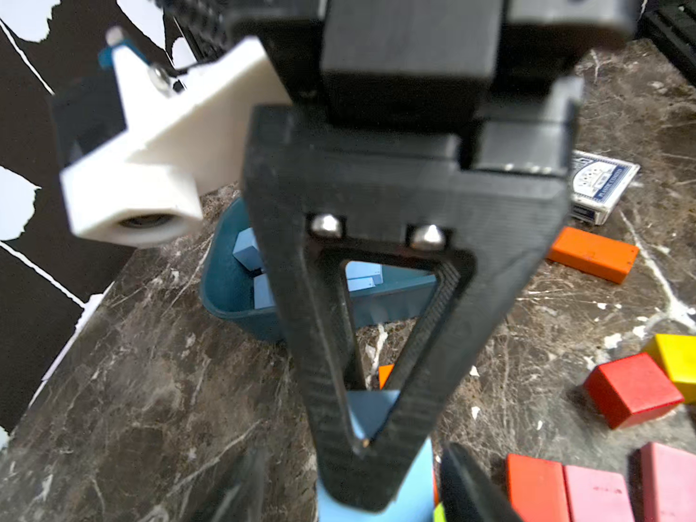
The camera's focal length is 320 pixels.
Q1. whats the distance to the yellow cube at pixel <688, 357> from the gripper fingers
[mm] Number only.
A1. 224

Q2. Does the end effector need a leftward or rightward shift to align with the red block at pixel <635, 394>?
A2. right

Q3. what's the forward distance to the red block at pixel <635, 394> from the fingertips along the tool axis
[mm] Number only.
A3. 74

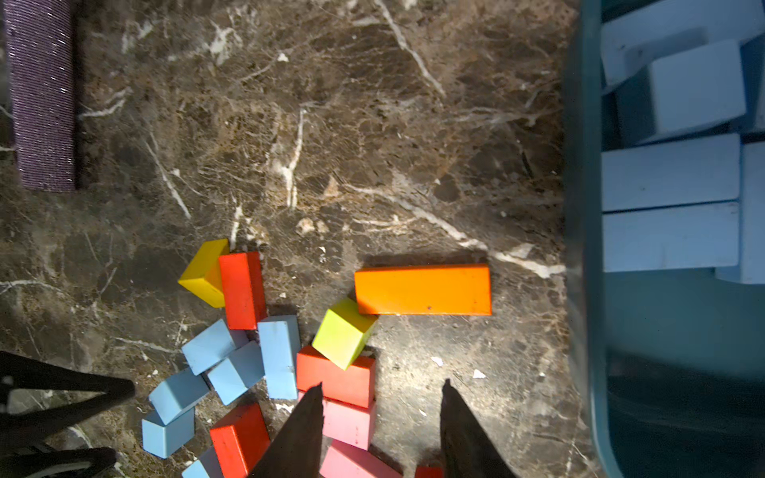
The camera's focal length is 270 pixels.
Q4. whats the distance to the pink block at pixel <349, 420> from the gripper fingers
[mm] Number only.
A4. 127

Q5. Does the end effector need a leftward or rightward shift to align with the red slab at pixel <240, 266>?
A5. left

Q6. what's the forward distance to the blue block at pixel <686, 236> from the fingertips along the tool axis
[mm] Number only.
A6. 58

